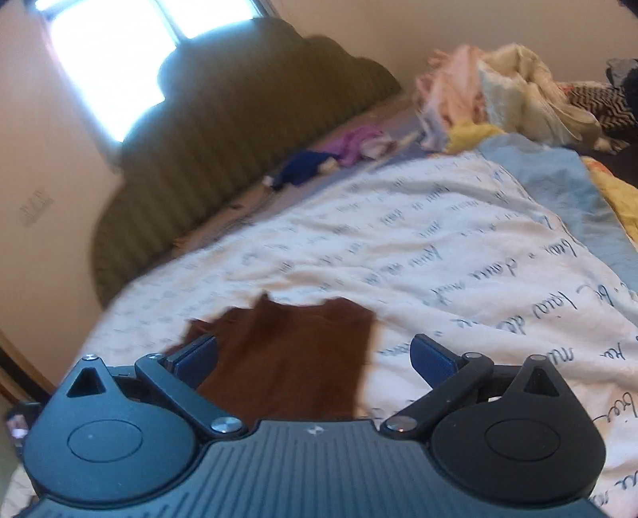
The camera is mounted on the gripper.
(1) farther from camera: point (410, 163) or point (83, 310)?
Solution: point (83, 310)
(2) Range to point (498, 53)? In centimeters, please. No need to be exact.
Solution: 43
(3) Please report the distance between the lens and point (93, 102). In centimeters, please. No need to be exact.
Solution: 86
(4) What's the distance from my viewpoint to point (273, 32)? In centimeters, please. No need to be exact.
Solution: 119
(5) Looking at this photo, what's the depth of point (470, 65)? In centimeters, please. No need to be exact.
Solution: 58
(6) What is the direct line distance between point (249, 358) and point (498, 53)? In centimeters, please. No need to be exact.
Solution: 76
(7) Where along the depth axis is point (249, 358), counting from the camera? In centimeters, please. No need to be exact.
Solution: 35
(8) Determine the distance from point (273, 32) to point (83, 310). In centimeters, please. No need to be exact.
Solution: 160
